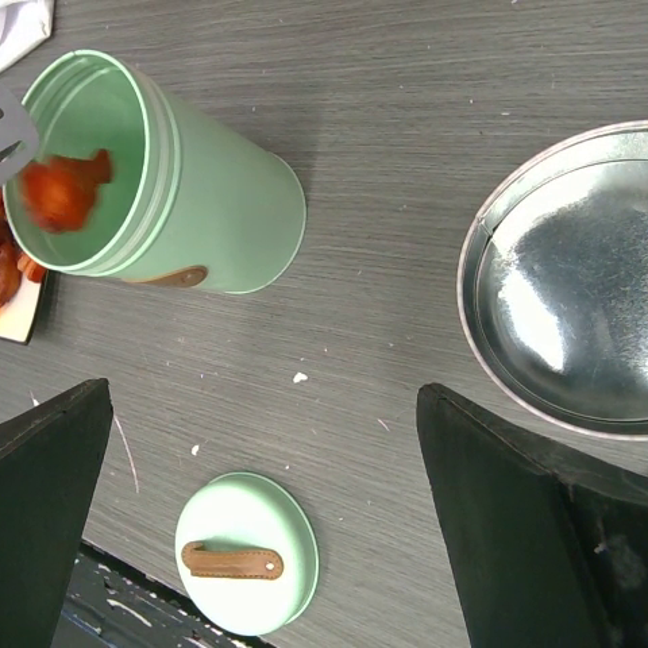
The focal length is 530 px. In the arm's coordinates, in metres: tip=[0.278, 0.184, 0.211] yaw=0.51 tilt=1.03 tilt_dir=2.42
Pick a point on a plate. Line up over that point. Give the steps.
Plate: at (14, 320)
Where the gripper would land: (426, 379)
Gap right in the image ≈ -0.368 m
Gap up in the image ≈ 0.050 m
Image right, in the arm's axes = (cos(yaw), sin(yaw)) = (cos(0.51), sin(0.51)) = (0.873, 0.488)
Image up, in the arm's axes = (-sin(yaw), cos(yaw)) = (-0.488, 0.873)
Move = gap right × image right + gap up × image up = -0.368 × (0.873, 0.488) + 0.050 × (-0.488, 0.873) = (-0.346, -0.136) m
Target = tip + move = (0.278, 0.184) + (-0.346, -0.136) = (-0.068, 0.048) m
Length of the move = √((-0.346)² + (-0.136)²) = 0.372 m
Already lined up (within 0.02 m)? 0.372 ≥ 0.02, so no
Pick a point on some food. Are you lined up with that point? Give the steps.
Food: at (58, 189)
Where the gripper would land: (426, 379)
Gap right in the image ≈ -0.127 m
Gap up in the image ≈ 0.090 m
Image right, in the arm's axes = (cos(yaw), sin(yaw)) = (cos(0.51), sin(0.51)) = (0.873, 0.488)
Image up, in the arm's axes = (-sin(yaw), cos(yaw)) = (-0.488, 0.873)
Move = gap right × image right + gap up × image up = -0.127 × (0.873, 0.488) + 0.090 × (-0.488, 0.873) = (-0.155, 0.017) m
Target = tip + move = (0.278, 0.184) + (-0.155, 0.017) = (0.123, 0.201) m
Length of the move = √((-0.155)² + 0.017²) = 0.156 m
Lined up (within 0.02 m)? 0.156 ≥ 0.02, so no
